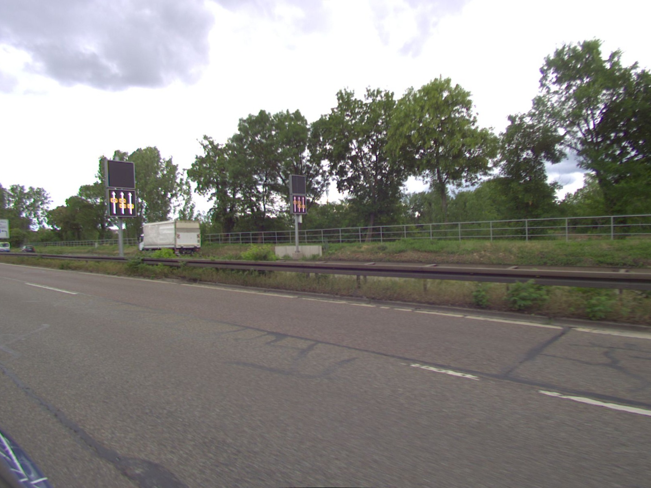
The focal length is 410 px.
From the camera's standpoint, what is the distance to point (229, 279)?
47.8 ft

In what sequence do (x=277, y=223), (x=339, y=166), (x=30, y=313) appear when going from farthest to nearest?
(x=277, y=223) → (x=339, y=166) → (x=30, y=313)

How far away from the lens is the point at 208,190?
52.1 meters

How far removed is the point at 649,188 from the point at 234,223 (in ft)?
139

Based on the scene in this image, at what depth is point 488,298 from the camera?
8.31m

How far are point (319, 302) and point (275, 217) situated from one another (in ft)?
126

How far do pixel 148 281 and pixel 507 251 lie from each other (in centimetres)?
1831

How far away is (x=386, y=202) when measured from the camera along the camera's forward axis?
36.5 metres

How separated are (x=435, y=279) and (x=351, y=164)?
1286 inches

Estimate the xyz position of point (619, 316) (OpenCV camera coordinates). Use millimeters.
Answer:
(5053, 1214, 6956)

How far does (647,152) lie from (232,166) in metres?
32.7

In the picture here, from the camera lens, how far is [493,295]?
8428 mm

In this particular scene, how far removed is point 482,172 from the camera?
1297 inches

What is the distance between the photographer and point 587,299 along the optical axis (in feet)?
25.0

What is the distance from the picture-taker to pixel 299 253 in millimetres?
33670

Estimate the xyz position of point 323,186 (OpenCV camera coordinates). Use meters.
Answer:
(-0.19, -5.81, 42.27)

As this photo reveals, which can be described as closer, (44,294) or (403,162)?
(44,294)

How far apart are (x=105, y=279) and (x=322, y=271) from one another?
43.0 ft

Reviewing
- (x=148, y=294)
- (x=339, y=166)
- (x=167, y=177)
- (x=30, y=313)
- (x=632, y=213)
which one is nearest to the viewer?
(x=30, y=313)

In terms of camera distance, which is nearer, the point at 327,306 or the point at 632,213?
the point at 327,306

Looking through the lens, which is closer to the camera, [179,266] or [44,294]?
[44,294]

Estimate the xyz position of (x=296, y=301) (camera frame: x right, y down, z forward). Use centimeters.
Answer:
(-79, 148, 1079)

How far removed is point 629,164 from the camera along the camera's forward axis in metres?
22.9
